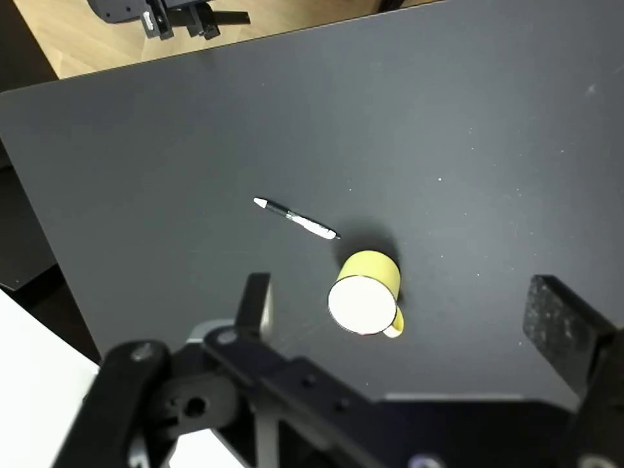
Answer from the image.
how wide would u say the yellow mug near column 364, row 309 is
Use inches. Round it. About 4 in
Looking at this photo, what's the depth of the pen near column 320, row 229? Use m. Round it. About 0.70 m
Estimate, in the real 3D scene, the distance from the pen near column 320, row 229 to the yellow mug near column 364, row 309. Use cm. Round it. About 14 cm
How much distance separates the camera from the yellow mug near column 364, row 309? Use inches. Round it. About 25 in
